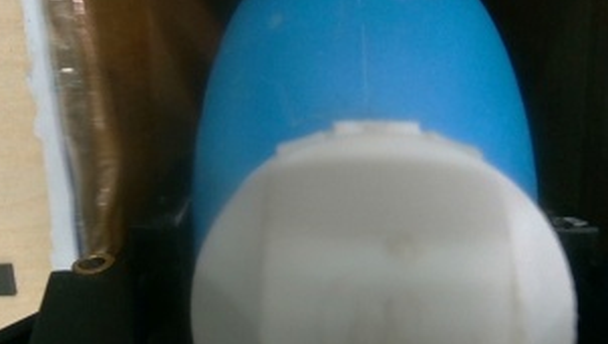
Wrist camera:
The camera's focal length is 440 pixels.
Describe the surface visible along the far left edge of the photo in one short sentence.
It is a pale tan surface that looks like light wood.
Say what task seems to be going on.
Gripping or handling a bottle-like object
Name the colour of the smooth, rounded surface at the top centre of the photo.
Bright blue
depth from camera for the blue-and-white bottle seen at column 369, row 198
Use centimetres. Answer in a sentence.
The image puts the blue-and-white bottle seen at column 369, row 198 at a depth of 6.2 cm.
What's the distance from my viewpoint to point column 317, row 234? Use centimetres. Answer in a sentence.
From the viewpoint of this photo, point column 317, row 234 is 6.1 cm away.
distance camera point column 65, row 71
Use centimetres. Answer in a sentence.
Measured from the camera, point column 65, row 71 is 6.8 cm away.
